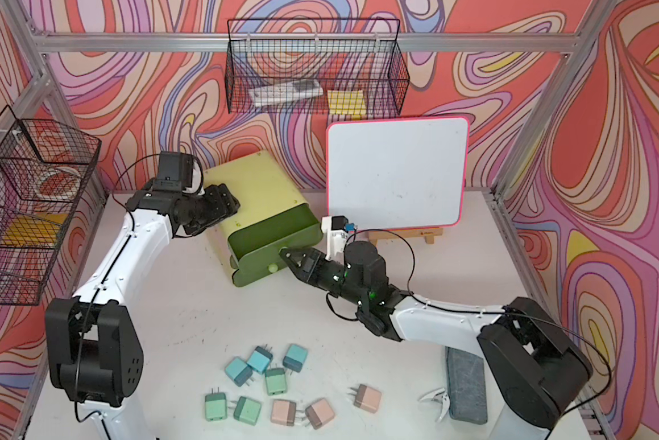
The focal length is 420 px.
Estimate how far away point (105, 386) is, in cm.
49.4
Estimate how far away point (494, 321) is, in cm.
51.9
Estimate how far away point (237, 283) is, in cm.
99.5
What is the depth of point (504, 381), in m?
0.499
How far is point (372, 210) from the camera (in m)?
1.056
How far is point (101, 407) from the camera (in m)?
0.528
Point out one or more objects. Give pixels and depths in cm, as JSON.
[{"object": "yellow item in left basket", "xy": [42, 229], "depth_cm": 72.4}, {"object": "yellow block in back basket", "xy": [357, 109], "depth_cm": 84.7}, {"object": "grey box in back basket", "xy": [279, 93], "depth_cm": 90.1}]
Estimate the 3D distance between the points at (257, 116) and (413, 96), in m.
0.392
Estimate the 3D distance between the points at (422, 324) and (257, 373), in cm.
40.2
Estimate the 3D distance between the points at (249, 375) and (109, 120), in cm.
72.6
